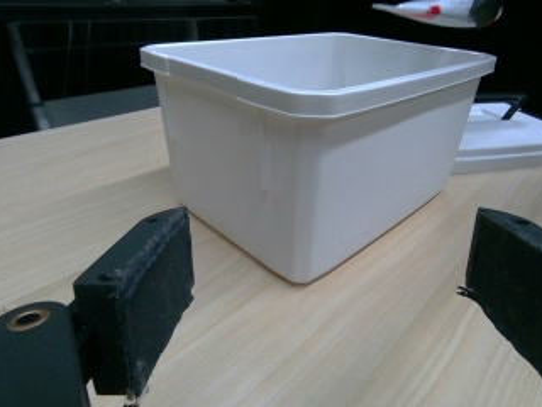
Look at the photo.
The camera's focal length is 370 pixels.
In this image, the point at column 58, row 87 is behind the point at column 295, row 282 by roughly 1.493 m.
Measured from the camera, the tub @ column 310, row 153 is 0.195 m away.
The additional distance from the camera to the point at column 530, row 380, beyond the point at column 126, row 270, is 0.112 m.
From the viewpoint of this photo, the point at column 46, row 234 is 0.295 m away.
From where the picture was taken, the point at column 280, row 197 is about 0.220 m away.
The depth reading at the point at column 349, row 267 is 0.263 m.
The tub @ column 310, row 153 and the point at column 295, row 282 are 0.096 m apart.
